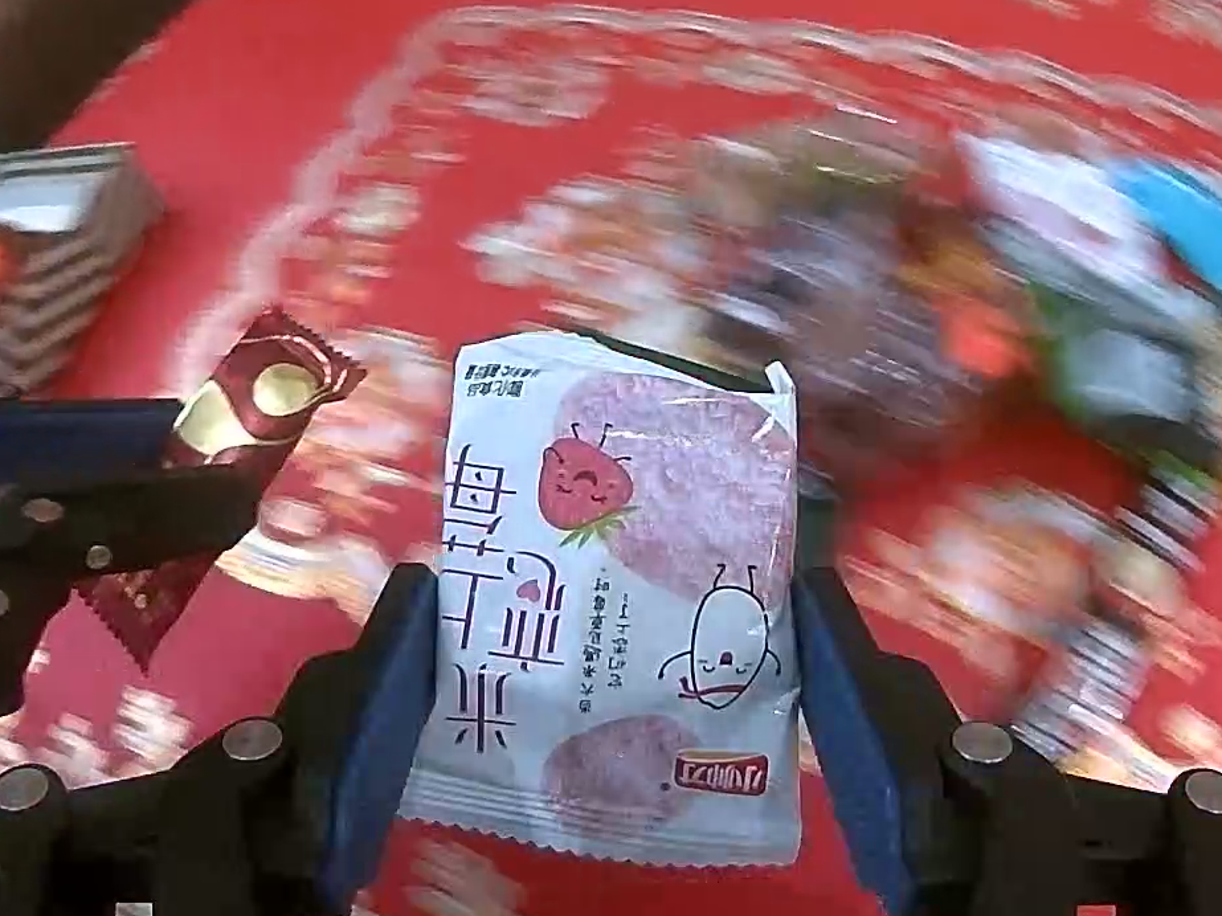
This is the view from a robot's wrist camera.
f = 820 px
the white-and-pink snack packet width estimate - 2.0 in
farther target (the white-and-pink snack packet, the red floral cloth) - The red floral cloth
